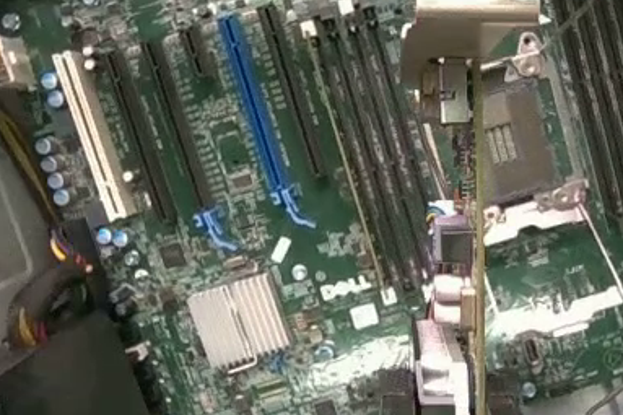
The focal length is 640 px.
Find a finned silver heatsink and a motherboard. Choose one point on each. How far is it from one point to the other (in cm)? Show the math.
Finned silver heatsink: pixel (239, 321), depth ≈ 33.3 cm
Motherboard: pixel (239, 142), depth ≈ 33.1 cm
Offset across the image ≈ 9.3 cm
Depth offset = 33.3 − 33.1 = 0.2 cm
Distance = √(offset across the image² + depth offset²) = √(9.3² + 0.2²) = 9.3 cm
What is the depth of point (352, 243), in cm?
33.9
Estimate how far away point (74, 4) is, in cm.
32.0
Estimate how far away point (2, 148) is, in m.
0.310
